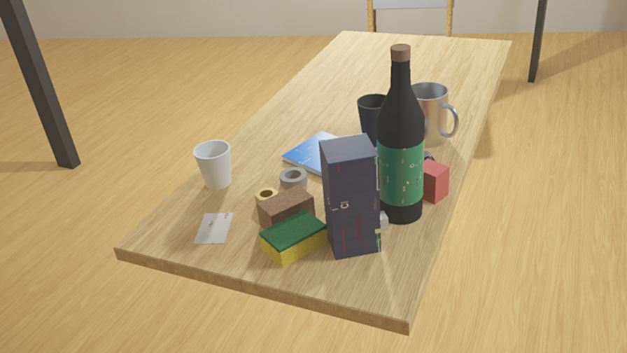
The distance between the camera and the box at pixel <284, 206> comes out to 95.1 cm.
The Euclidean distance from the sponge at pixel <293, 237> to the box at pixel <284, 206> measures 7.4 cm.
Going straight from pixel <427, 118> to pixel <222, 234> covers 46.4 cm.
